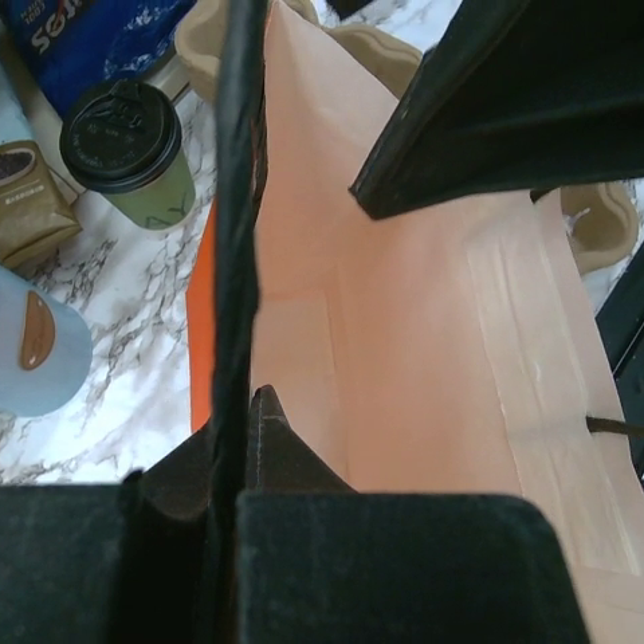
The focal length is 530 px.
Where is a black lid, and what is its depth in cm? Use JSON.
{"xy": [121, 128], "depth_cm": 37.4}
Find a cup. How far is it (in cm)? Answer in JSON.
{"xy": [20, 356], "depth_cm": 35.8}
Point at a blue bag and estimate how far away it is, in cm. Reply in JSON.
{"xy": [74, 43], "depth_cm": 46.6}
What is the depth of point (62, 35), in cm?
47.9
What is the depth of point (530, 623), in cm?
2.9
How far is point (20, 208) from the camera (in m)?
0.429
